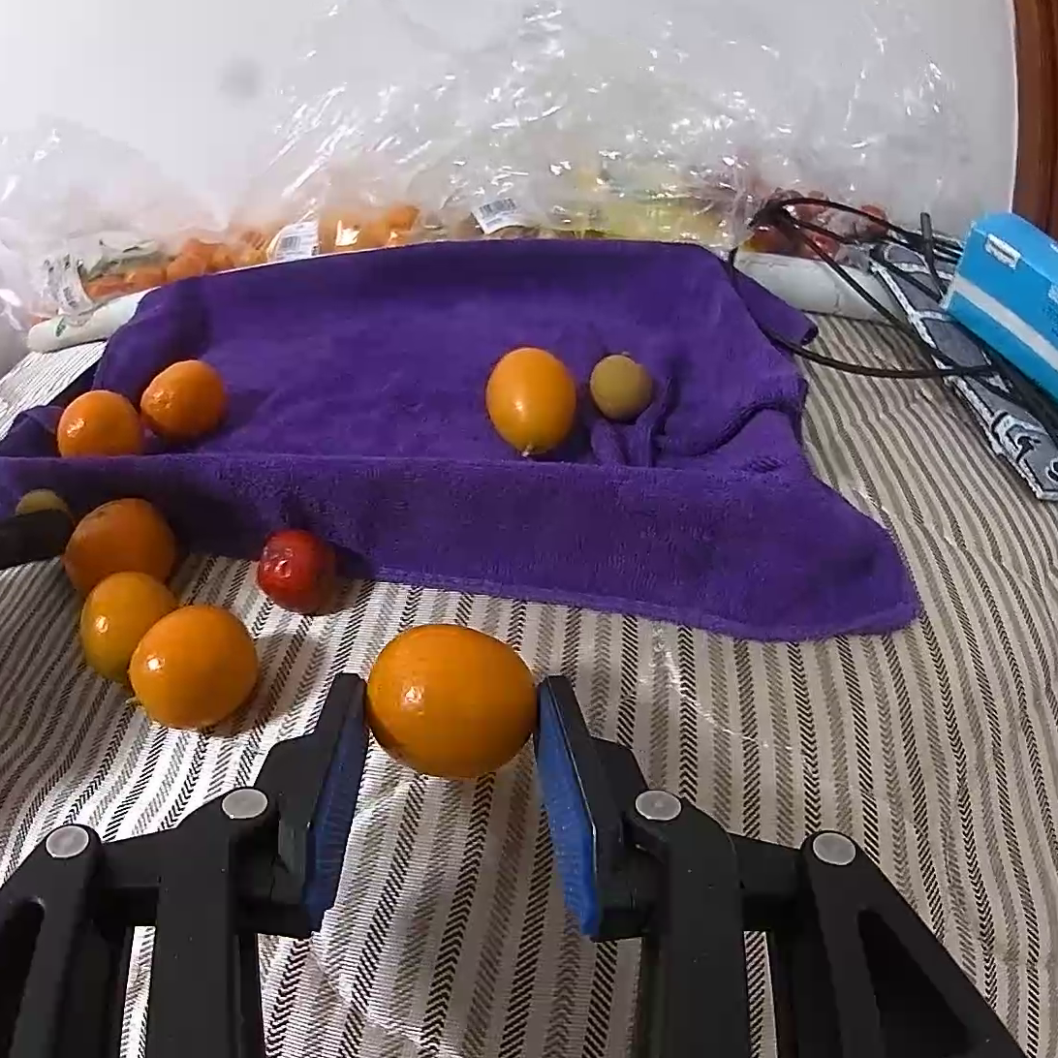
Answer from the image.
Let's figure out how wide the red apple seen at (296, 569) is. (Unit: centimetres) 2.3 centimetres
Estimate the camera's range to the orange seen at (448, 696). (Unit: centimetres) 10.7 centimetres
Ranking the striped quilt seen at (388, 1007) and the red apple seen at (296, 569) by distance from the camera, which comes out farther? The red apple
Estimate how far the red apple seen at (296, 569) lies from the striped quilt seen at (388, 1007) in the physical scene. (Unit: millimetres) 118 millimetres
